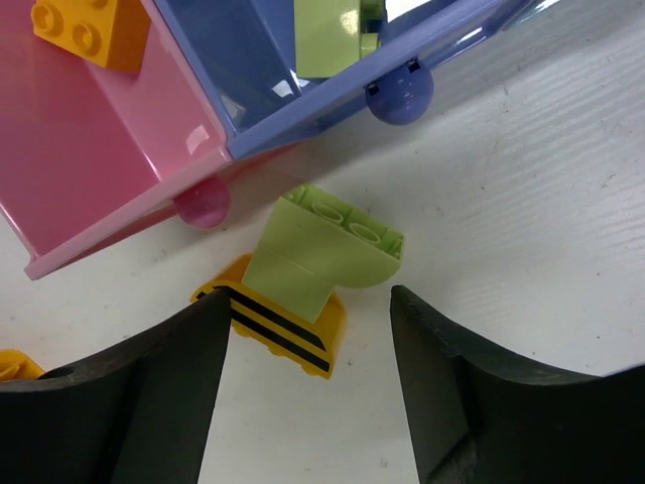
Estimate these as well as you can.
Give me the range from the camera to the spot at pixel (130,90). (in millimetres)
around 165 mm
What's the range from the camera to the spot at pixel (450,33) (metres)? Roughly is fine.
around 0.07 m
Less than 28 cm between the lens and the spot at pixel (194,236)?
yes
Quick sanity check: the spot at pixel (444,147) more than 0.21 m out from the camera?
no
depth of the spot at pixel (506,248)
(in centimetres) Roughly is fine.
around 16 cm
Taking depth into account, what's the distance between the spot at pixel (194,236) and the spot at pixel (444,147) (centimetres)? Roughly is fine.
around 12 cm
